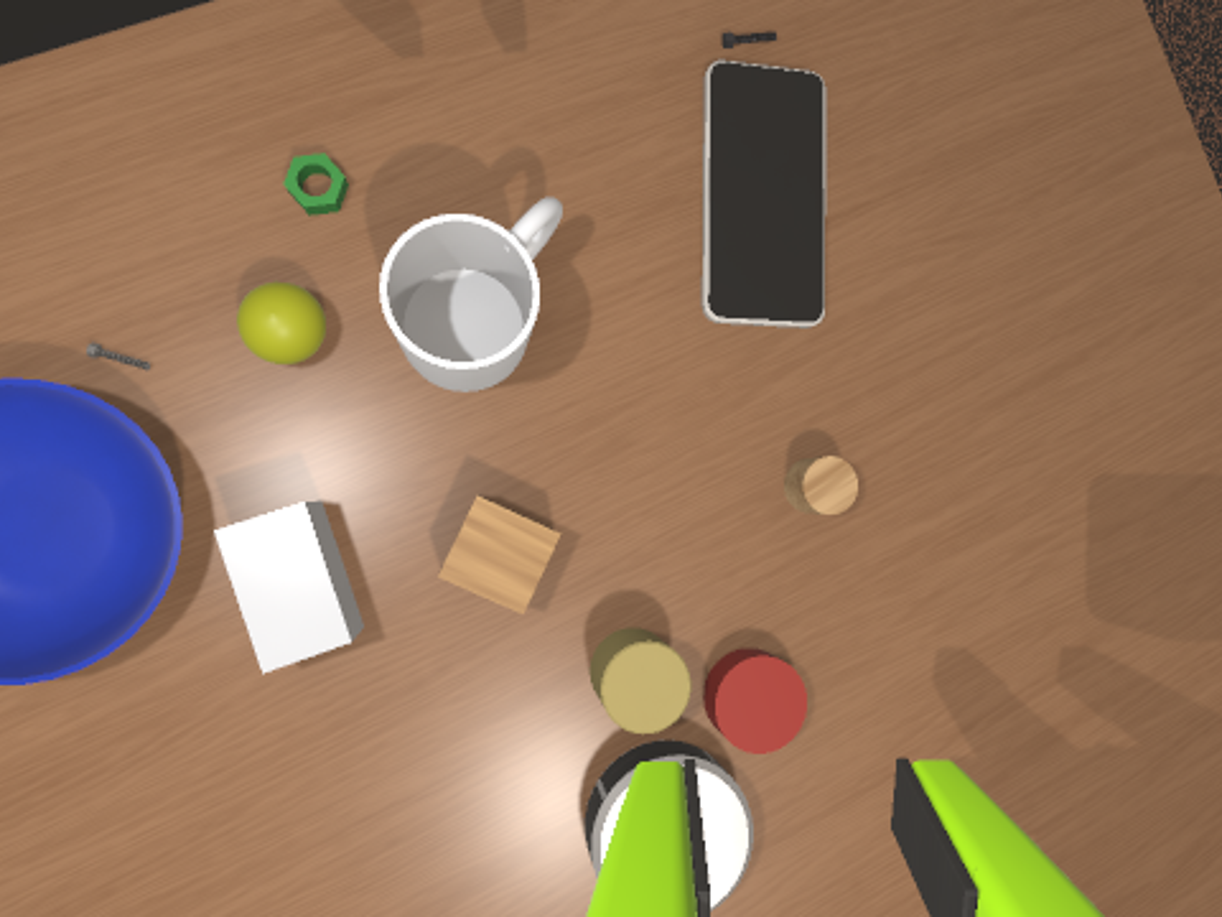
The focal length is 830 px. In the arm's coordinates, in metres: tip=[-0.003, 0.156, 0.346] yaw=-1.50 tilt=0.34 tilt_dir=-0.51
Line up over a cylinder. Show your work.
Cylinder: at (640, 681)
Spot straight below the gripper: (557, 565)
Error right in the picture ≈ 0.037 m
Error up in the picture ≈ -0.054 m
Picture right, in the arm's axes = (cos(yaw), sin(yaw)) = (cos(-1.50), sin(-1.50)) = (0.071, -0.997)
Picture up, in the arm's axes = (-sin(yaw), cos(yaw)) = (0.997, 0.071)
Move = error right × picture right + error up × picture up = 0.037 × (0.071, -0.997) + (-0.054) × (0.997, 0.071) = (-0.051, -0.041) m
Target = tip + move = (-0.003, 0.156) + (-0.051, -0.041) = (-0.054, 0.115) m
Length of the move = √((-0.051)² + (-0.041)²) = 0.065 m
Lined up before the move (within 0.02 m)? 0.065 ≥ 0.02, so no
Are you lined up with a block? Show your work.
Block: at (500, 554)
Spot straight below the gripper: (557, 565)
Error right in the picture ≈ -0.031 m
Error up in the picture ≈ 0.009 m
Picture right, in the arm's axes = (cos(yaw), sin(yaw)) = (cos(-1.50), sin(-1.50)) = (0.071, -0.997)
Picture up, in the arm's axes = (-sin(yaw), cos(yaw)) = (0.997, 0.071)
Move = error right × picture right + error up × picture up = -0.031 × (0.071, -0.997) + 0.009 × (0.997, 0.071) = (0.007, 0.032) m
Target = tip + move = (-0.003, 0.156) + (0.007, 0.032) = (0.004, 0.188) m
Length of the move = √(0.007² + 0.032²) = 0.033 m
Lined up (within 0.02 m)? 0.033 ≥ 0.02, so no
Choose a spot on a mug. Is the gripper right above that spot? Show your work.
Mug: at (467, 294)
Spot straight below the gripper: (557, 565)
Error right in the picture ≈ -0.050 m
Error up in the picture ≈ 0.144 m
Picture right, in the arm's axes = (cos(yaw), sin(yaw)) = (cos(-1.50), sin(-1.50)) = (0.071, -0.997)
Picture up, in the arm's axes = (-sin(yaw), cos(yaw)) = (0.997, 0.071)
Move = error right × picture right + error up × picture up = -0.050 × (0.071, -0.997) + 0.144 × (0.997, 0.071) = (0.140, 0.060) m
Target = tip + move = (-0.003, 0.156) + (0.140, 0.060) = (0.137, 0.216) m
Length of the move = √(0.140² + 0.060²) = 0.152 m
Lined up (within 0.02 m)? 0.152 ≥ 0.02, so no
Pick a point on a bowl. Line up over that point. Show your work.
Bowl: at (8, 531)
Spot straight below the gripper: (557, 565)
Error right in the picture ≈ -0.259 m
Error up in the picture ≈ 0.020 m
Picture right, in the arm's axes = (cos(yaw), sin(yaw)) = (cos(-1.50), sin(-1.50)) = (0.071, -0.997)
Picture up, in the arm's axes = (-sin(yaw), cos(yaw)) = (0.997, 0.071)
Move = error right × picture right + error up × picture up = -0.259 × (0.071, -0.997) + 0.020 × (0.997, 0.071) = (0.002, 0.260) m
Target = tip + move = (-0.003, 0.156) + (0.002, 0.260) = (-0.001, 0.416) m
Length of the move = √(0.002² + 0.260²) = 0.260 m
Lined up before the move (within 0.02 m)? 0.260 ≥ 0.02, so no
